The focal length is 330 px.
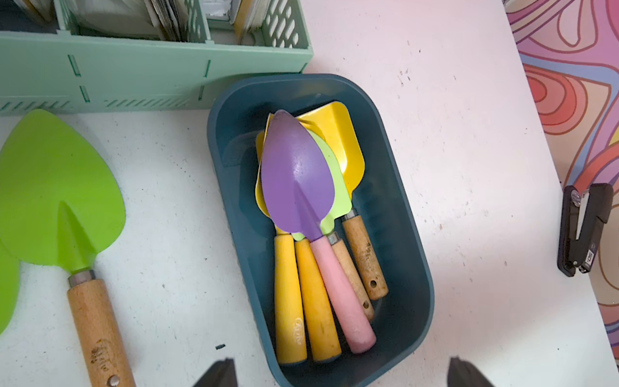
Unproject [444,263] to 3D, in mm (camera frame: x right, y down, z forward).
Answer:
(169, 82, 393)

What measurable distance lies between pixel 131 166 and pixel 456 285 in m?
0.370

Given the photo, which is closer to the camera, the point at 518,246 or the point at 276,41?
the point at 276,41

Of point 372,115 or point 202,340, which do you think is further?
point 372,115

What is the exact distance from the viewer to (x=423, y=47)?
1.543 ft

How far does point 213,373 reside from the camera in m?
0.089

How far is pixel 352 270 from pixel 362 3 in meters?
0.336

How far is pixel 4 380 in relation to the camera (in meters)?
0.226

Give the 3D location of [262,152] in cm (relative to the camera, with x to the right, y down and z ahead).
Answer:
(-3.8, -3.2, 28.0)

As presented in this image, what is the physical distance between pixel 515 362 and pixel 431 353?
0.146 m

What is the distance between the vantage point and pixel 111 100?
10.34 inches

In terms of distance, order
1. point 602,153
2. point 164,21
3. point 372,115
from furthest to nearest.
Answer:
point 602,153, point 372,115, point 164,21

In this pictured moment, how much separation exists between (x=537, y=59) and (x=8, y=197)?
79.3 centimetres

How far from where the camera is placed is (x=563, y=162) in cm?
58.9

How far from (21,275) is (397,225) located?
0.296m

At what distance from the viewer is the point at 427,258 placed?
38.5cm

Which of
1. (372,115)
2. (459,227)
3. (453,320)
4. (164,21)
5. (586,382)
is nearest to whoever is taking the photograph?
(164,21)

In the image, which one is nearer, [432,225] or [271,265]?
[271,265]

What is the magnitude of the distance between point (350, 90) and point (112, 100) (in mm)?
197

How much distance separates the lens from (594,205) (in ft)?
1.598

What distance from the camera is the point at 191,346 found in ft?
0.883

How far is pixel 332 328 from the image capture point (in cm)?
28.8

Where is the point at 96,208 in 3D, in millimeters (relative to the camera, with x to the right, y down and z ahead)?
(-159, 11, 263)
